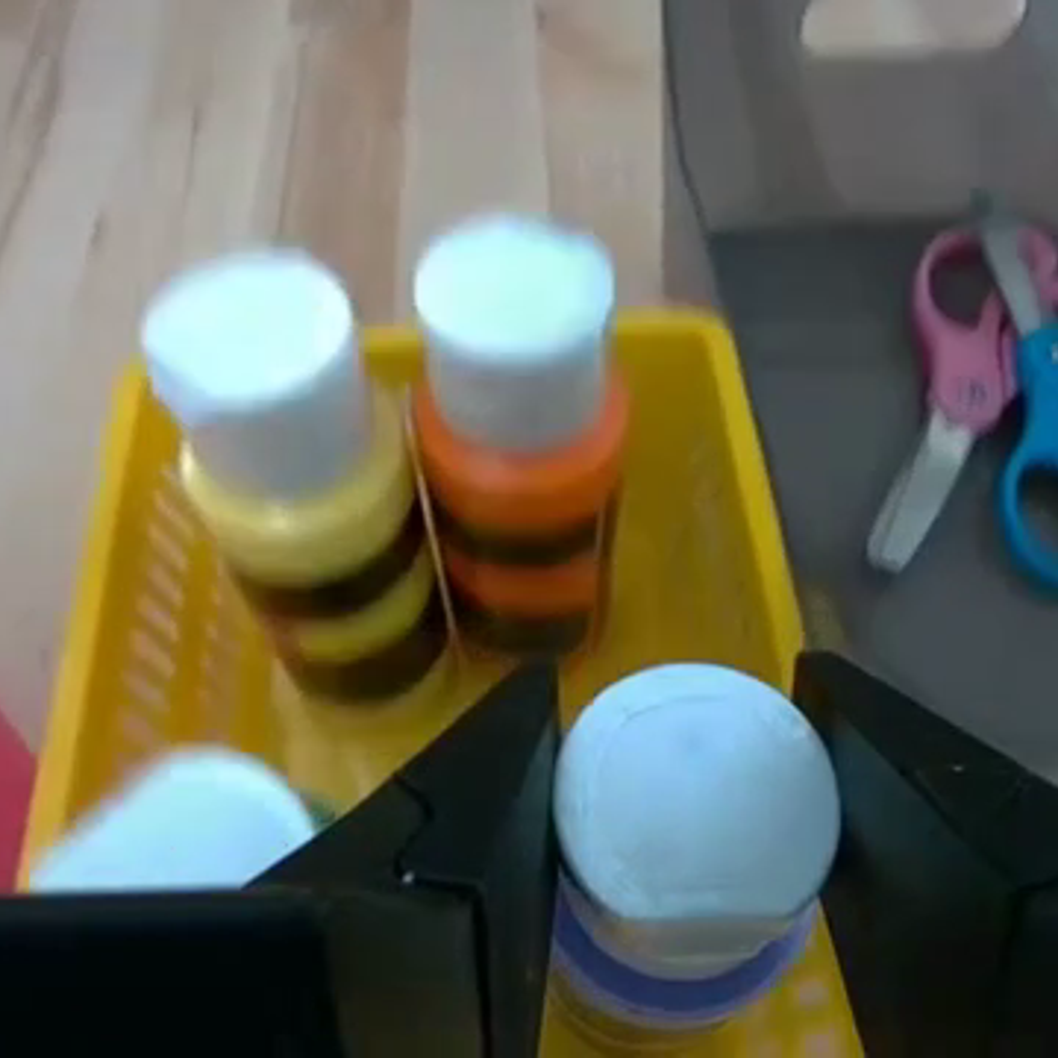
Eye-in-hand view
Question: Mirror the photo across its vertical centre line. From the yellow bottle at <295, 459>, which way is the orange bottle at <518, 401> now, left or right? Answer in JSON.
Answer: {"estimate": "left"}

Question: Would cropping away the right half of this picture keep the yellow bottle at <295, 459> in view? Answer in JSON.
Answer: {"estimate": "yes"}

